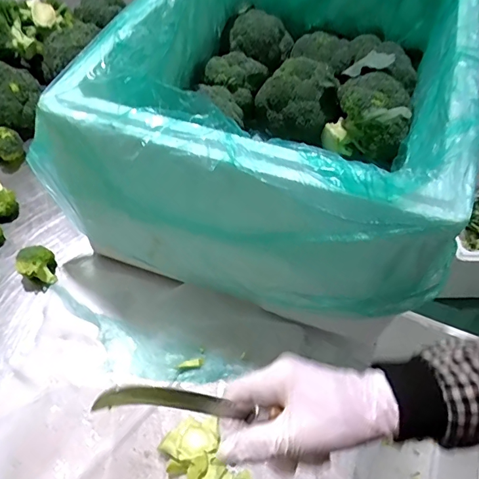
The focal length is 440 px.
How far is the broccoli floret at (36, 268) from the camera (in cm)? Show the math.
Edges: (15, 265), (57, 265)
Physical size ≈ 5.6 cm
Size in pixels = 57 − 15 = 42 px
Distance = focal length × physical size / size in pixels = 440 × 5.6 / 42 = 58.7 cm
